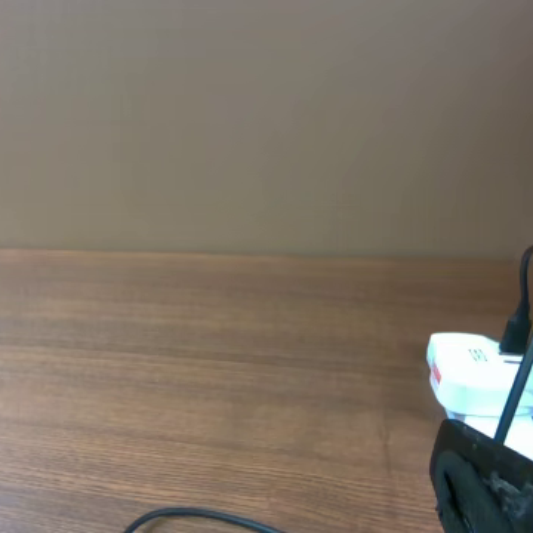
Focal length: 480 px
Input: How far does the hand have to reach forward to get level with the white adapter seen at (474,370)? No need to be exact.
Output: 7 inches
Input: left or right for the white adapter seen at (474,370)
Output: right
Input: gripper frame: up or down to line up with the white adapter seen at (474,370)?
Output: down
